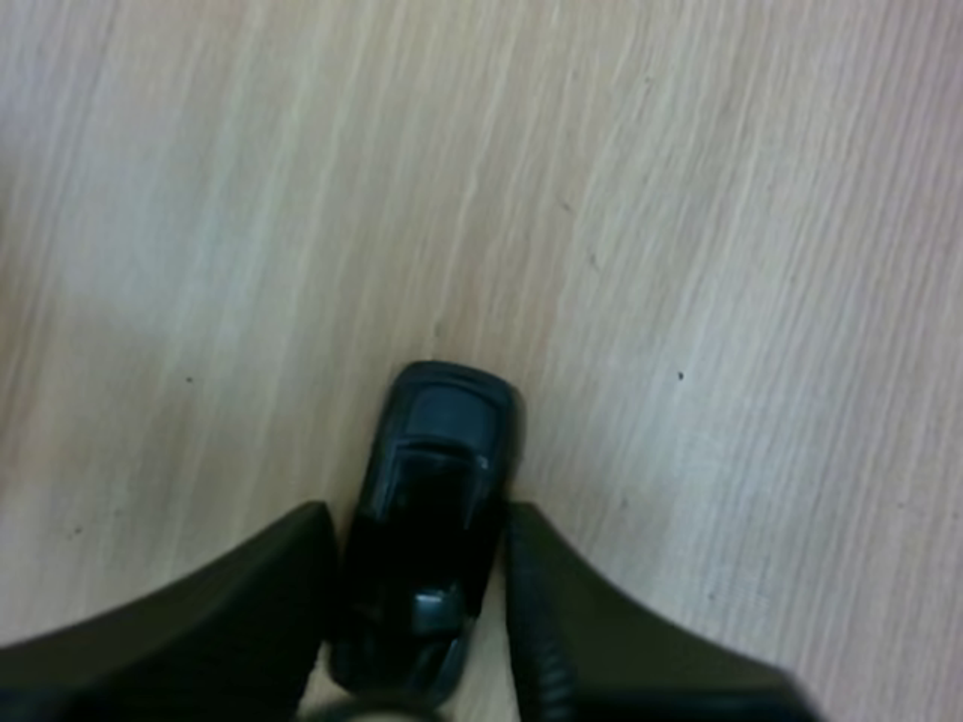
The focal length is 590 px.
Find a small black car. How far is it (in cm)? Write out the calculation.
Pixel: (432, 483)
Edge pixels: (383, 687), (469, 367)
Apparent size = sqrt((469 - 383)^2 + (687 - 367)^2) = 331 px
Actual size ≈ 6.0 cm
Depth = focal length * actual size / apparent size = 590 * 6.0 / 331 = 10.7 cm
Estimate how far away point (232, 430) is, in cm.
12.5
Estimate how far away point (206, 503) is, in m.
0.125
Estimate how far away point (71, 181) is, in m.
0.123
